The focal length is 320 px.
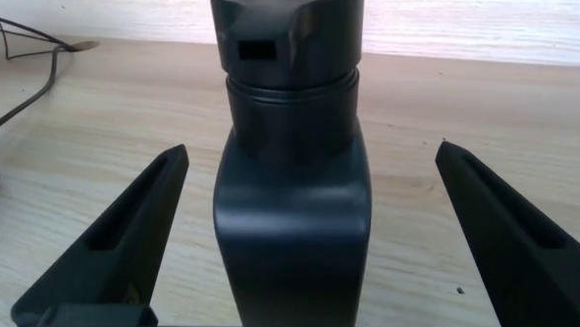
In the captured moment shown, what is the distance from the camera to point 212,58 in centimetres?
38.6

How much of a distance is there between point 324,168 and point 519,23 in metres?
0.358

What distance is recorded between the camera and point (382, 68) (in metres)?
0.337

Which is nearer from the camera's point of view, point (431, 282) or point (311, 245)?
point (311, 245)

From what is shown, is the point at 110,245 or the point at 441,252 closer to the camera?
the point at 110,245

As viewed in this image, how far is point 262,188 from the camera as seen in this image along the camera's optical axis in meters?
0.070

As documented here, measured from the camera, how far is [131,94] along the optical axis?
331 mm

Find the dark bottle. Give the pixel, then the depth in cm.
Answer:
(288, 235), 6.7 cm

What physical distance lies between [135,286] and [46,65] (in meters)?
0.473

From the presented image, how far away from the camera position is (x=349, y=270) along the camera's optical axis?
7.2 centimetres

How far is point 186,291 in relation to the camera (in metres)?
0.154

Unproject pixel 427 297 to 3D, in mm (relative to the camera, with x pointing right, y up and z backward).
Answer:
(61, -60, -142)

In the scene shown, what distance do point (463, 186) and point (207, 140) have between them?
19.4cm

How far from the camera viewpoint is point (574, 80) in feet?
0.935

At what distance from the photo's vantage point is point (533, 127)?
0.774ft

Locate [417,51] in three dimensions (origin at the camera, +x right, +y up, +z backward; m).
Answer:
(0.144, 0.126, -0.362)

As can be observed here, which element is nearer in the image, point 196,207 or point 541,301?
point 541,301

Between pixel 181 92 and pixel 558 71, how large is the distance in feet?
1.194
